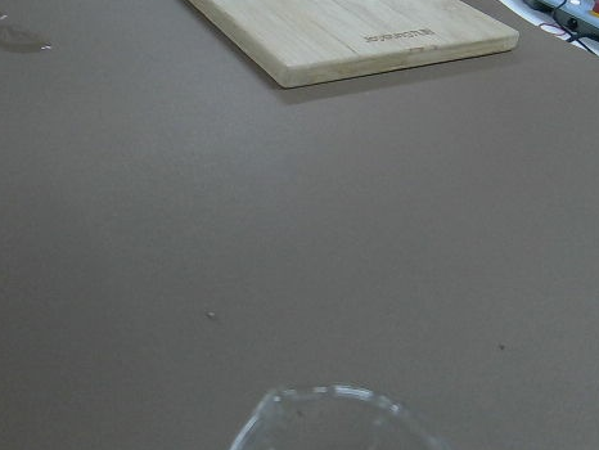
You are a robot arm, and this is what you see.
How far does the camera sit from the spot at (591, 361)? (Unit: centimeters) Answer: 26.5 centimeters
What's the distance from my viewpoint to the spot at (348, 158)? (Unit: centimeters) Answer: 36.0 centimeters
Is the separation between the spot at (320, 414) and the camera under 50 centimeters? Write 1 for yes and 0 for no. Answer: 1
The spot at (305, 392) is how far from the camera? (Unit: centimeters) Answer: 23.1 centimeters
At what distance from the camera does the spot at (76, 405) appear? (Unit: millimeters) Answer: 213 millimeters
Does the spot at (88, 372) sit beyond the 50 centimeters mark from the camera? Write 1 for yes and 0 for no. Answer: 0
